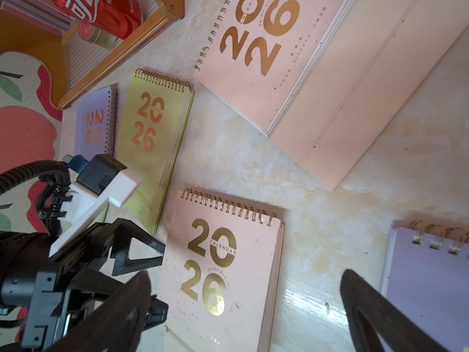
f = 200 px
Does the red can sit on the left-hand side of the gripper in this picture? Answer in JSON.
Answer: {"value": true}
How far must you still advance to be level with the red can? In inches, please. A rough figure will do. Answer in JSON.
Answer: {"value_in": 13}
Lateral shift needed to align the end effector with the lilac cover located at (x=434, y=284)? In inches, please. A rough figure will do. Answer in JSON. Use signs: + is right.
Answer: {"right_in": 5}
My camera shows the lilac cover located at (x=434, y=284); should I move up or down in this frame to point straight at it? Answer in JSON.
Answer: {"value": "down"}
